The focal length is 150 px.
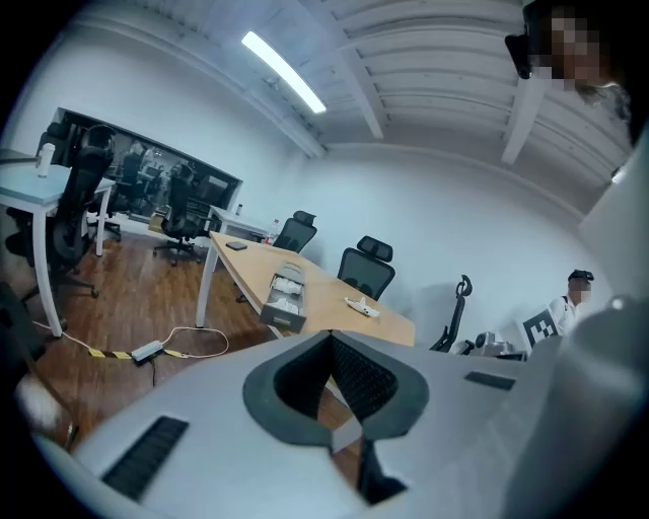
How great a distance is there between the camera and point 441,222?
149.8cm

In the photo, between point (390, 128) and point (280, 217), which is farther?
point (280, 217)

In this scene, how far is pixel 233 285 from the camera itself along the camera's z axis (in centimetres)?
177.6

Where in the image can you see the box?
(286, 297)

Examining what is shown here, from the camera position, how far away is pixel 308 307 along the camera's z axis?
53.6cm

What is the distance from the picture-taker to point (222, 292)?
151.5 cm

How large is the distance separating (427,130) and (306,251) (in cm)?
260.0

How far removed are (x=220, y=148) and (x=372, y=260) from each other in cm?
293.1

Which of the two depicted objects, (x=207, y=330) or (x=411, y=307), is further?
(x=411, y=307)

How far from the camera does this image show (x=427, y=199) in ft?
5.272

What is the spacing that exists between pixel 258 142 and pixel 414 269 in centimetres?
330.7

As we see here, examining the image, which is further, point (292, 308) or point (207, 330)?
point (207, 330)

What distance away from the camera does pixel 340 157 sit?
7.853 feet

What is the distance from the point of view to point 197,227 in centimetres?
158.8

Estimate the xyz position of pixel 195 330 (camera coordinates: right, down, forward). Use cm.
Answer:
(-98.3, 55.0, 87.7)

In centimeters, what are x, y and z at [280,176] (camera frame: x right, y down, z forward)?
(-95.2, -169.0, 289.8)

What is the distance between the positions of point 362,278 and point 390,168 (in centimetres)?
163.6

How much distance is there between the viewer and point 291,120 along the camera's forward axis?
1.891m
